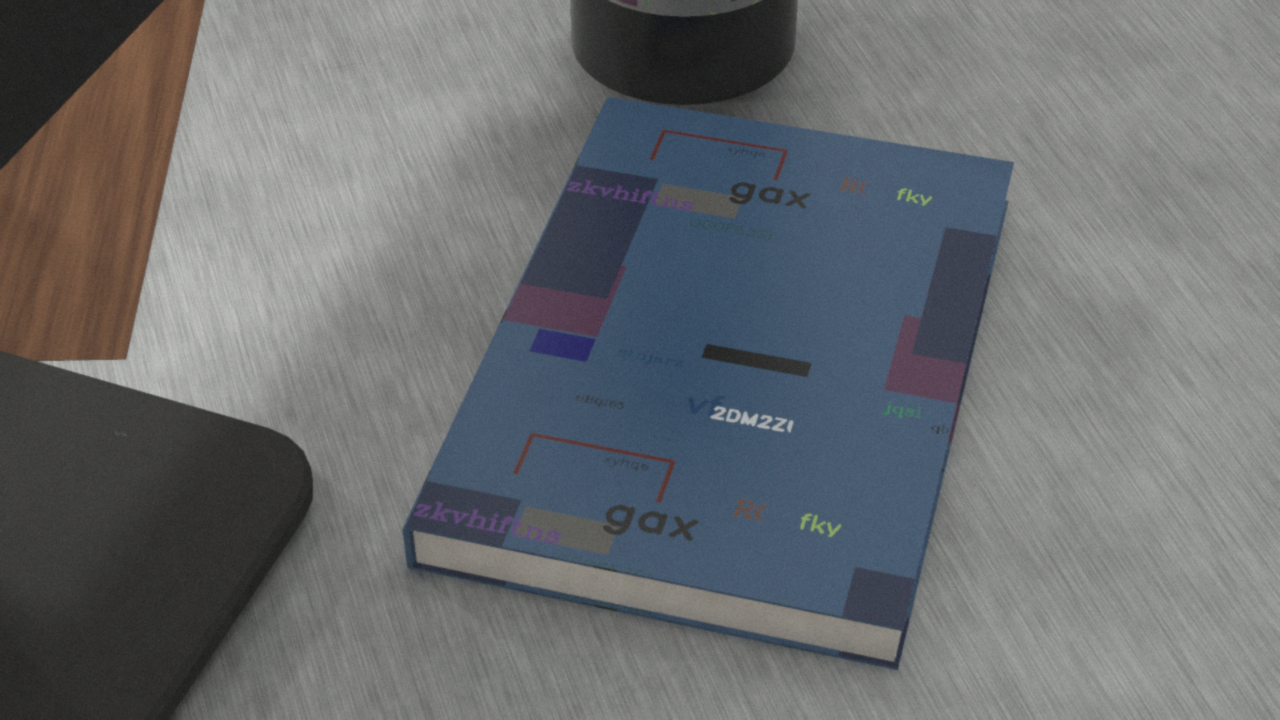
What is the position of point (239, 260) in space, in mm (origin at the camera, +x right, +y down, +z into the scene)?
(-139, -35, 749)

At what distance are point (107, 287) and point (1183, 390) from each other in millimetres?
362

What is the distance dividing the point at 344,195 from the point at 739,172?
0.143 m

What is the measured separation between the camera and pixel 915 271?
2.345ft

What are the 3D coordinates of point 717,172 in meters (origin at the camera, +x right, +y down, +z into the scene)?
(0.027, -0.065, 0.753)

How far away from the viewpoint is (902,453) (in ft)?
2.147

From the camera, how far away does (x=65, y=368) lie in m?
0.710

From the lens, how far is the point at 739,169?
0.755 m

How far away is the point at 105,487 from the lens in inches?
25.87

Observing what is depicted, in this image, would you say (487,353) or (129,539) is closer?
(129,539)

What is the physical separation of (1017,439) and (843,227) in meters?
0.099

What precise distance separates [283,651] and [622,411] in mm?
127

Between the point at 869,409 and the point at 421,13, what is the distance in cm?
29.0

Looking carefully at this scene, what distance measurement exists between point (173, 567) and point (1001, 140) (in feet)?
1.134

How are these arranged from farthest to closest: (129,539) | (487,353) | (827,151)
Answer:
1. (827,151)
2. (487,353)
3. (129,539)

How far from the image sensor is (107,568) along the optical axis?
634 millimetres

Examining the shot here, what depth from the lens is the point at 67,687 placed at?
1.975 ft

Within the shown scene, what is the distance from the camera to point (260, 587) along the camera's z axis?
0.641 m

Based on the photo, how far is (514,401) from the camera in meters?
0.671

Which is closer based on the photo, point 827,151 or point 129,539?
point 129,539

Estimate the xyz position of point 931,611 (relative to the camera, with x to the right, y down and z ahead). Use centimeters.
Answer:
(8.6, 7.4, 63.3)

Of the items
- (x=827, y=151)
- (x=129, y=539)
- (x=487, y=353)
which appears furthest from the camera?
(x=827, y=151)

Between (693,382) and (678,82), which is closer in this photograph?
(693,382)
